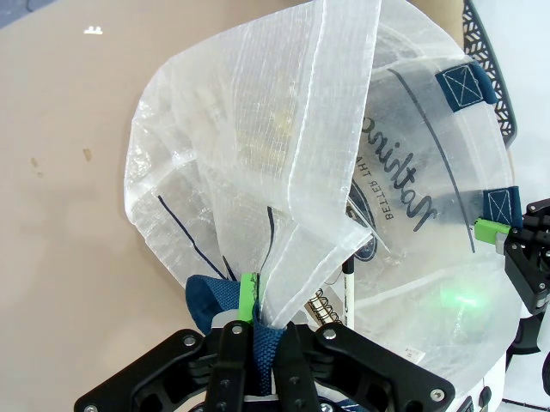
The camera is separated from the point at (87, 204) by 263 mm.
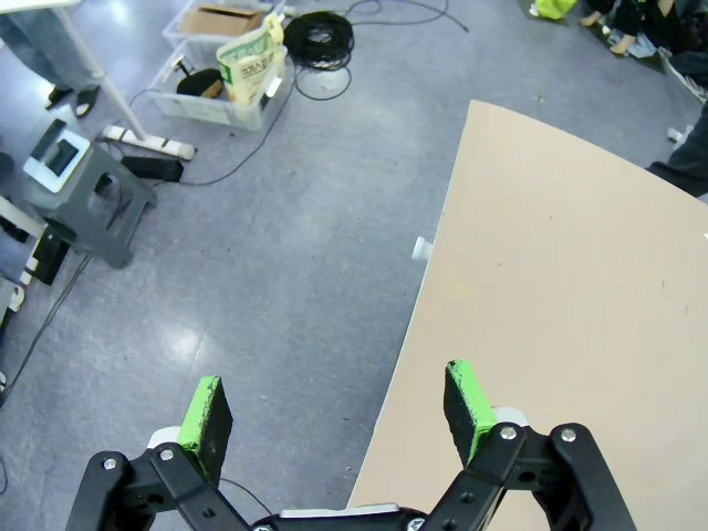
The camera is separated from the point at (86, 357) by 1334 mm.
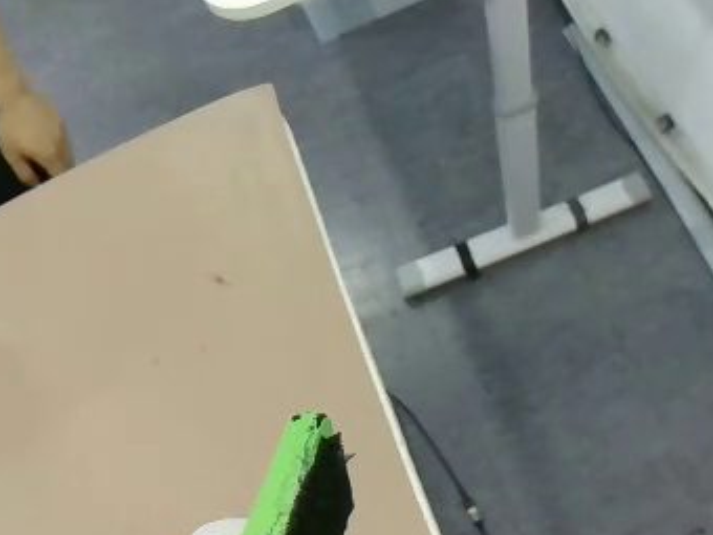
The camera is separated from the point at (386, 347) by 1309 mm.
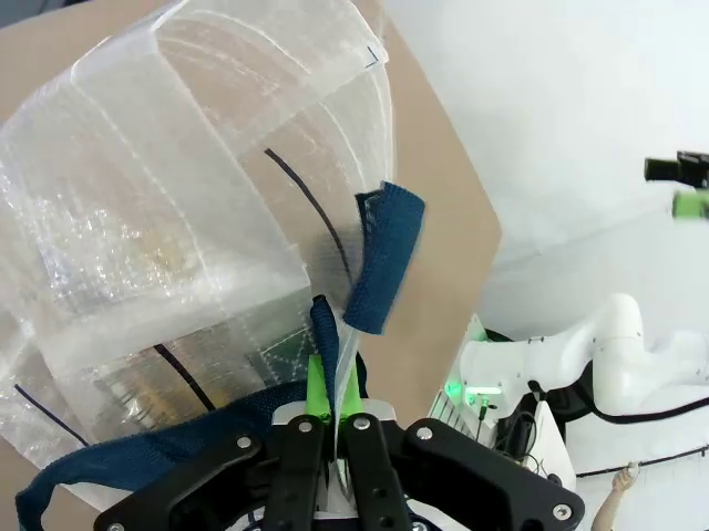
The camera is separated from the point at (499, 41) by 975 mm.
